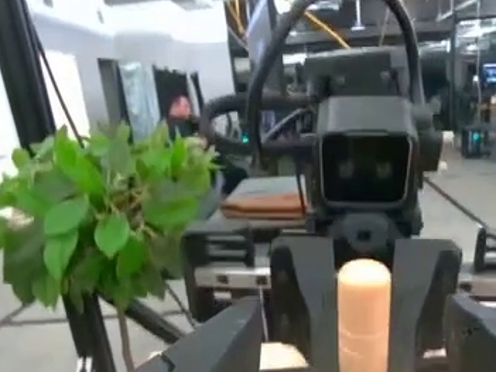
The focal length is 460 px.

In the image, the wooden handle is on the right.
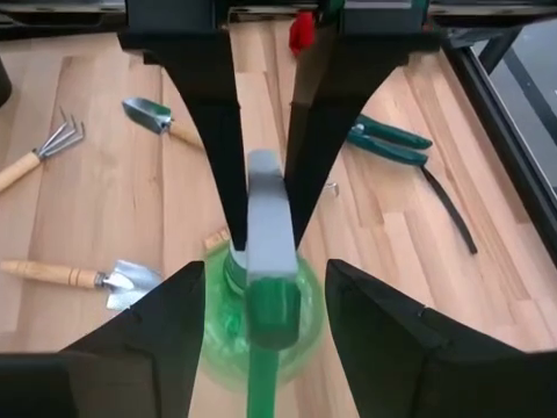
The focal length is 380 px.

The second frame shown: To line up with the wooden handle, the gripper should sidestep left.
